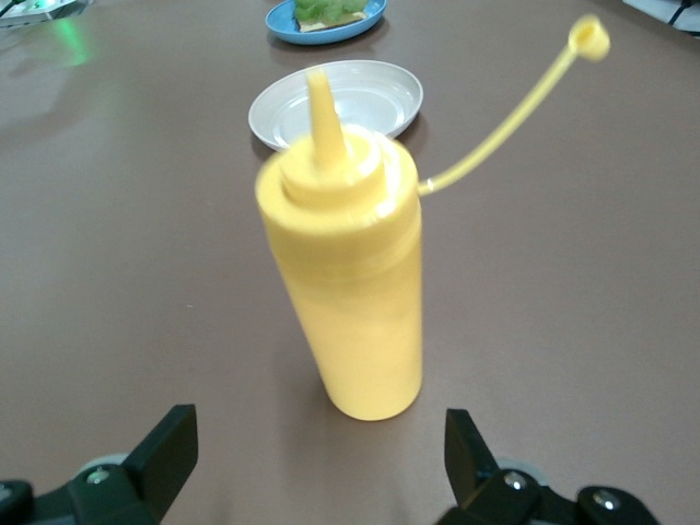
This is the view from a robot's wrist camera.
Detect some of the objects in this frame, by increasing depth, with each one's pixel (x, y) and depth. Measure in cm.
yellow squeeze bottle: [340, 208]; 13.8 cm
white plate: [384, 97]; 50.1 cm
bread slice: [307, 25]; 65.8 cm
blue plate: [281, 21]; 69.5 cm

